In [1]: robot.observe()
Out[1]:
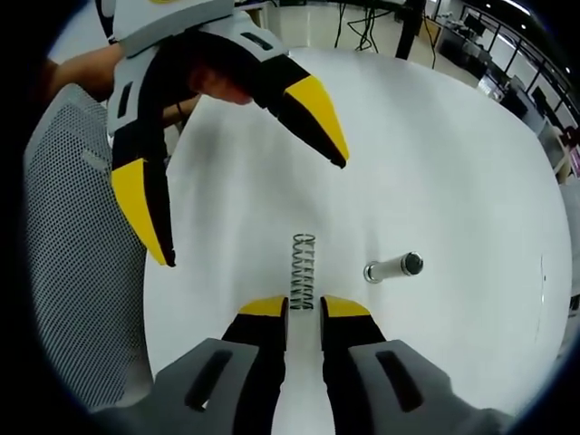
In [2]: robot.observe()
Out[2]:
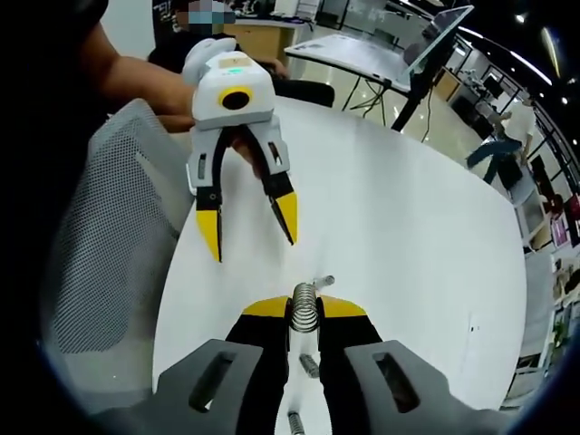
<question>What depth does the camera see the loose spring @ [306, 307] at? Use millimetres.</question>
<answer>The depth of the loose spring @ [306, 307] is 106 millimeters.</answer>
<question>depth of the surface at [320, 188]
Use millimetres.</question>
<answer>The distance between the lens and the surface at [320, 188] is 313 millimeters.</answer>
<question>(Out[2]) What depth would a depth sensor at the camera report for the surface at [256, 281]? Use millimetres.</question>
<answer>Relative to the camera, the surface at [256, 281] sits at a depth of 234 millimeters.</answer>
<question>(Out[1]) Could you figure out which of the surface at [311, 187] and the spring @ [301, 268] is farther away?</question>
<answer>Looking at the surface at [311, 187] and the spring @ [301, 268], the one further back is the surface at [311, 187].</answer>
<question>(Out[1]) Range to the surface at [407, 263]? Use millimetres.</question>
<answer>The distance from the camera to the surface at [407, 263] is 73 millimeters.</answer>
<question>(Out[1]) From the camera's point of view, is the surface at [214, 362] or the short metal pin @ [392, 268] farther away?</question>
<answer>Seen from the camera, of the short metal pin @ [392, 268] and the surface at [214, 362] the further one is the short metal pin @ [392, 268].</answer>
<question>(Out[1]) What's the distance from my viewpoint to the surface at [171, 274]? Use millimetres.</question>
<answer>Seen from the camera, the surface at [171, 274] lies at a depth of 134 millimeters.</answer>
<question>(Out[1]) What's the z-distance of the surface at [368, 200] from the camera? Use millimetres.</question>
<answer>The surface at [368, 200] has a depth from the camera of 153 millimeters.</answer>
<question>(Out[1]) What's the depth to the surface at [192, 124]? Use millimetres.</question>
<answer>The range from the camera to the surface at [192, 124] is 200 millimeters.</answer>
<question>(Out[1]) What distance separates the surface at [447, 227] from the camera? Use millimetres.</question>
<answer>The camera is separated from the surface at [447, 227] by 141 millimeters.</answer>
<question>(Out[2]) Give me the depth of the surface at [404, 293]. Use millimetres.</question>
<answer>The surface at [404, 293] is at a depth of 253 millimeters.</answer>
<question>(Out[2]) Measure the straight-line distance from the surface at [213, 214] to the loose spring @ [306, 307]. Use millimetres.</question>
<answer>The surface at [213, 214] and the loose spring @ [306, 307] are 110 millimeters apart.</answer>
